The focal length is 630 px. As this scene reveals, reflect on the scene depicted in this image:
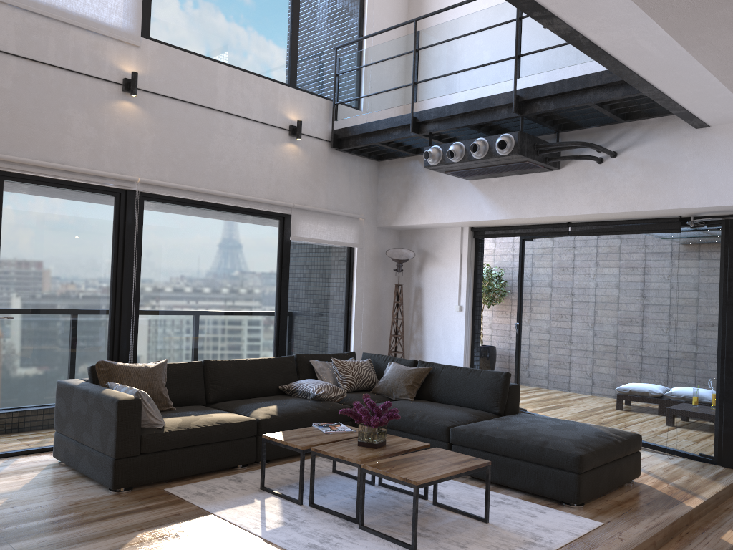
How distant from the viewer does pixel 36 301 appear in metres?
4.72

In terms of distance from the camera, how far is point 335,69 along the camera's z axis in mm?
6643

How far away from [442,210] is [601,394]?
2438 mm

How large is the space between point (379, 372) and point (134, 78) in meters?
3.31

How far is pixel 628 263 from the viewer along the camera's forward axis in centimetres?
607

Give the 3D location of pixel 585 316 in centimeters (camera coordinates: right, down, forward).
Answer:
(224, 33, 649)

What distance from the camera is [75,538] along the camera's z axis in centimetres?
317

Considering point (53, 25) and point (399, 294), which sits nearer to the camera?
point (53, 25)

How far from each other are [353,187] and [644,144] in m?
3.00

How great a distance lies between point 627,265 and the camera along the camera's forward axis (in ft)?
19.9

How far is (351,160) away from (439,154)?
1487mm

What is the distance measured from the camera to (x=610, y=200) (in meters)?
5.36

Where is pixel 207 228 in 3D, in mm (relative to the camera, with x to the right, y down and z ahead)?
(-1437, -507, 5755)

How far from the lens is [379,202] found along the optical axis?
23.6 ft

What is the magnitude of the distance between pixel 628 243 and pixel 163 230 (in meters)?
4.30

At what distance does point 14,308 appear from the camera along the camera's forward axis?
461 centimetres

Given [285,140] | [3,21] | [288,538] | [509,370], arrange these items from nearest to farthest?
[288,538], [3,21], [285,140], [509,370]

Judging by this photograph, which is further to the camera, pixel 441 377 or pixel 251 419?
pixel 441 377

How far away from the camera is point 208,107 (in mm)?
5628

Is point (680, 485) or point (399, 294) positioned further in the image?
point (399, 294)

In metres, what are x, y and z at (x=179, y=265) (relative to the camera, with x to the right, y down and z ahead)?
(-1.64, -0.17, 5.55)

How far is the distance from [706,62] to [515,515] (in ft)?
8.58

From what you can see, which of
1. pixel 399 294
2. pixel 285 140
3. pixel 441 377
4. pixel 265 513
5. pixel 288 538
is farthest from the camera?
pixel 399 294
